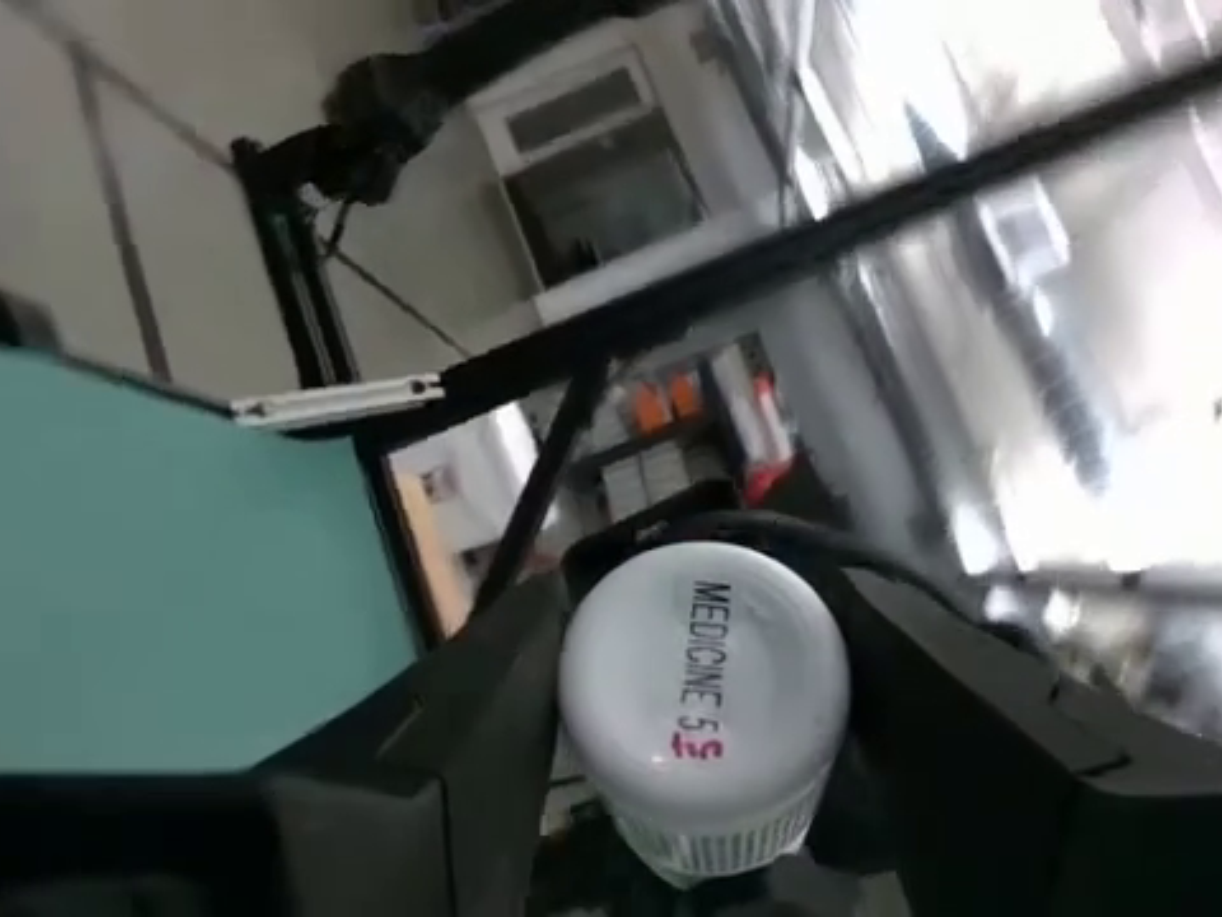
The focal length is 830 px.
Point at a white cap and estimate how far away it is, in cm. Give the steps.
Position in the image: (703, 663)
Edges: (561, 708), (846, 708)
Size in the image = 846 - 561 = 285 px
Real size ≈ 3.2 cm
Depth = focal length · real size / size in the image = 830 · 3.2 / 285 = 9.3 cm
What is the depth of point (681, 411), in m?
2.664
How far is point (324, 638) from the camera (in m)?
0.525
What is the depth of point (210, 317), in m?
2.188
